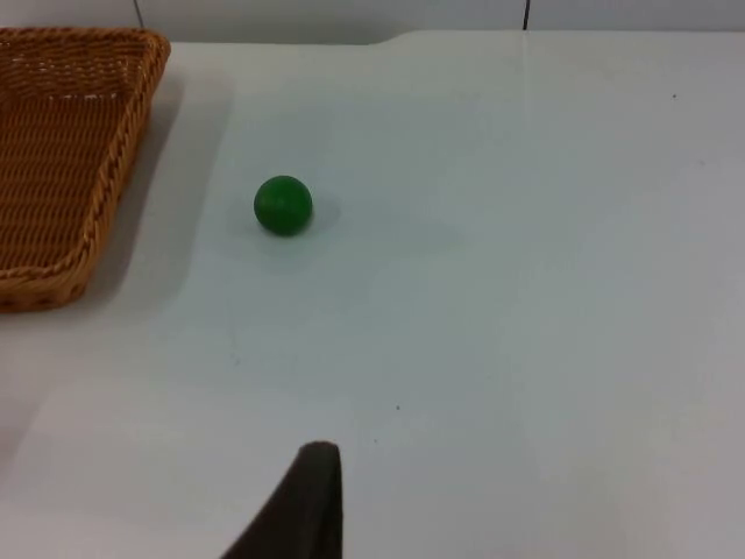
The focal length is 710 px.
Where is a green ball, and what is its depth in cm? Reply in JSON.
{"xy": [282, 206], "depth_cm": 52.6}
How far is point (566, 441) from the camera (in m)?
0.427
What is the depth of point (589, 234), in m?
0.538
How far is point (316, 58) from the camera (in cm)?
70.7
